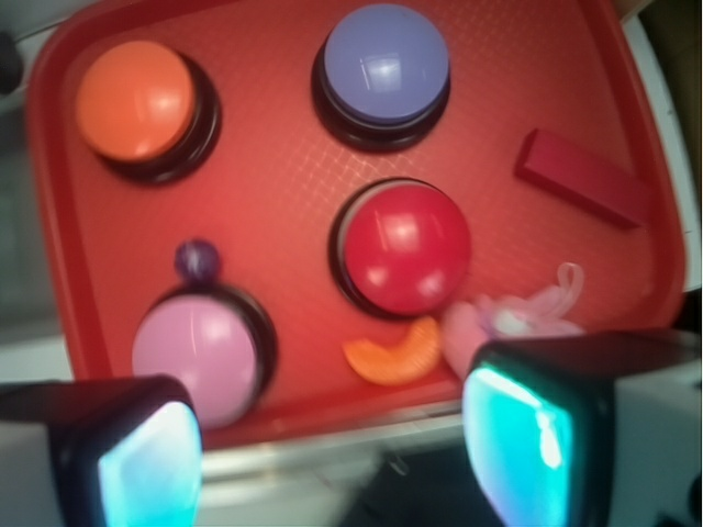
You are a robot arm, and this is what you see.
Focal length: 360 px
is the point at (326,478) further away than 400 millimetres from cam
1) Yes 2) No
Answer: 2)
Estimate depth: the point at (276,435).
1) 125 millimetres 2) 213 millimetres
Answer: 2)
Between the point at (347,131) and the point at (276,435), how far is it?
1) 444 millimetres 2) 187 millimetres 3) 288 millimetres
Answer: 2)
Find the distance between the point at (347,131) and the camera.
1) 1304 millimetres 2) 395 millimetres 3) 217 millimetres 4) 718 millimetres
Answer: 3)
